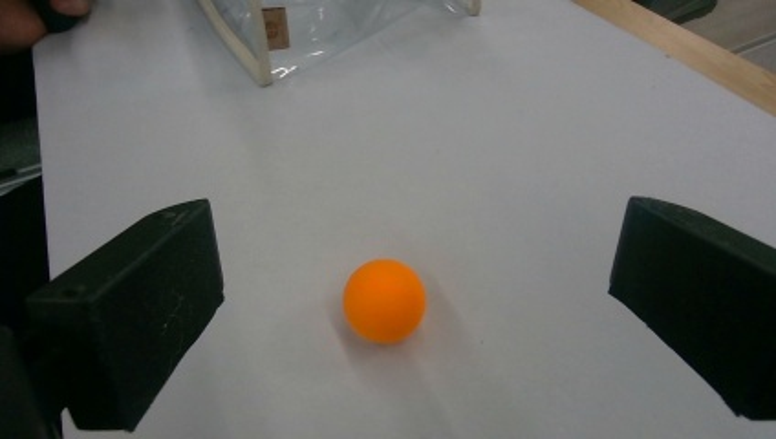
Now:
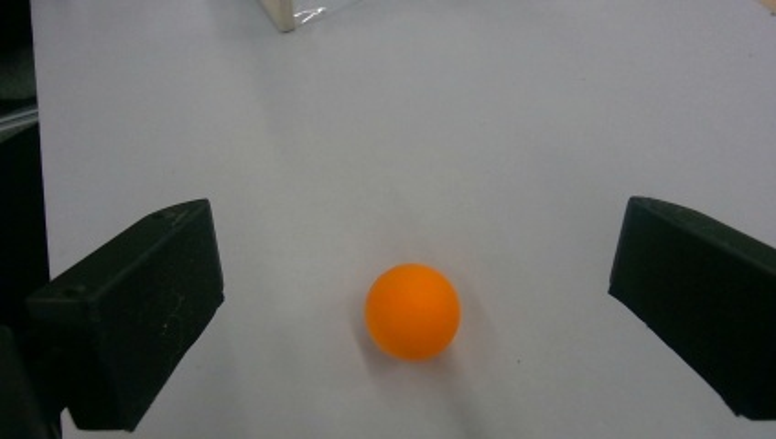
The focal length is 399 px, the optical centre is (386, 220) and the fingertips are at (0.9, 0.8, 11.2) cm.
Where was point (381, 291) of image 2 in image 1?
[356, 284]
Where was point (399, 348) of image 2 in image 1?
[374, 332]
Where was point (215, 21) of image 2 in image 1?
[202, 79]
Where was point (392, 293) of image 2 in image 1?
[365, 283]
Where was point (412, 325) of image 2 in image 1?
[384, 308]
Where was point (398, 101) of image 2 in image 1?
[364, 136]
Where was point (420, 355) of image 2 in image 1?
[393, 337]
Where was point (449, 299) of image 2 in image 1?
[415, 288]
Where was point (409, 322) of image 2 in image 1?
[381, 306]
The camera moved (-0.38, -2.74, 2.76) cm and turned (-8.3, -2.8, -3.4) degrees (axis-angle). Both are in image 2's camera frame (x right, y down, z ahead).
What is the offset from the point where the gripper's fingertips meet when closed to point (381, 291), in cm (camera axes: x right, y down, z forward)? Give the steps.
Match in image 1: (356, 284)
Lens distortion: small
With the camera's turn undone = (356, 284) rotated by (8.3, 2.8, 3.4) degrees = (374, 224)
Disparity in y = 224 - 291 = -67 px
Pixels from centre = 224 - 220 = 4 px
Depth = (focal length * move down - pixels from centre * move ahead) / disparity = (399 * (-2.74) - 4 * 2.76) / (-67) = (-1093.26 - 11.04) / (-67) = -1104.3 / (-67) = 16.5 cm
Right of the camera = (x - centre x) * depth / focal length = (381 - 386) * 16.5 / 399 = -0.2 cm
Down from the camera = (y - centre y) * depth / focal length = (291 - 220) * 16.5 / 399 = 2.9 cm
From the fingertips = (right, down, depth) - fingertips = (-0.2, 2.9, 16.5) - (0.9, 0.8, 11.2) = (-1.1, 2.1, 5.3) cm
Is that point where the fingertips would close? no
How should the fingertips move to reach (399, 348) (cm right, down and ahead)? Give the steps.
Match in image 1: (374, 332)
Lens distortion: small
With the camera's turn undone = (374, 332) rotated by (8.3, 2.8, 3.4) degrees = (389, 271)
Disparity in y = 271 - 348 = -77 px
Pixels from centre = 271 - 220 = 51 px
Depth = (focal length * move down - pixels from centre * move ahead) / disparity = (399 * (-2.74) - 51 * 2.76) / (-77) = (-1093.26 - 140.76) / (-77) = -1234.02 / (-77) = 16.0 cm
Right of the camera = (x - centre x) * depth / focal length = (399 - 386) * 16.0 / 399 = 0.5 cm
Down from the camera = (y - centre y) * depth / focal length = (348 - 220) * 16.0 / 399 = 5.1 cm
From the fingertips = (right, down, depth) - fingertips = (0.5, 5.1, 16.0) - (0.9, 0.8, 11.2) = (-0.4, 4.3, 4.8) cm
Is that point where the fingertips would close? no
